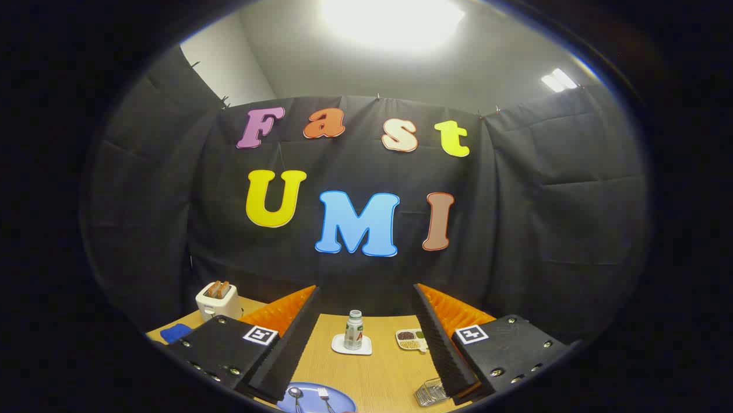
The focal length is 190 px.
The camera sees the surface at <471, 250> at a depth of 784 mm.
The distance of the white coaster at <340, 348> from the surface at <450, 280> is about 608 mm.
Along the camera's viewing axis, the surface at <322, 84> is 1662 mm out.
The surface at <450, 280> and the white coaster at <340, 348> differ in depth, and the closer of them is the white coaster at <340, 348>.
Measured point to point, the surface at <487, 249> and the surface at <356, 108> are 1044 mm apart.
